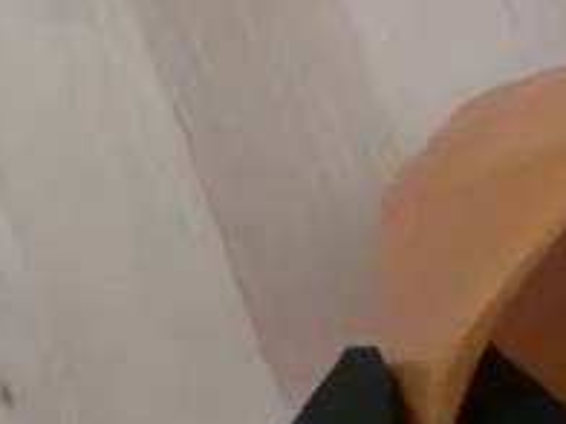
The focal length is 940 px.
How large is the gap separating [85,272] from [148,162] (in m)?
0.030

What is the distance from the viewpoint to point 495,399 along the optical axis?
0.087 metres

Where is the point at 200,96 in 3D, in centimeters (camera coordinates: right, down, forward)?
(-1.9, -2.7, 22.4)

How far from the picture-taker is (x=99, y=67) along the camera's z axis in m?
0.228

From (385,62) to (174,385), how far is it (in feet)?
0.294

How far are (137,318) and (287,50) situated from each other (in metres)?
0.072

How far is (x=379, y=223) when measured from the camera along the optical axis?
0.212 metres

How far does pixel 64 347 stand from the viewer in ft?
0.742

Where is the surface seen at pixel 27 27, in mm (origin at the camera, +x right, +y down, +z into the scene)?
(-62, -45, 232)

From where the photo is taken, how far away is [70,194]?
8.97 inches

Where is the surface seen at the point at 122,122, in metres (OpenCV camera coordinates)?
(-0.038, -0.021, 0.226)

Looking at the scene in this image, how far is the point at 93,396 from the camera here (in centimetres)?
22.4

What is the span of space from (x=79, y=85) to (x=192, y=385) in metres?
0.076

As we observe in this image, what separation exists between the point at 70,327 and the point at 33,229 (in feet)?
0.083

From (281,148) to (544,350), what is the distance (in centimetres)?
7.6

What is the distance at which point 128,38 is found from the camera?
0.745 ft

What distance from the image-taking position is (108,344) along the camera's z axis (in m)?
0.224

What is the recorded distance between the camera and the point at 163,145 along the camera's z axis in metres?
0.225
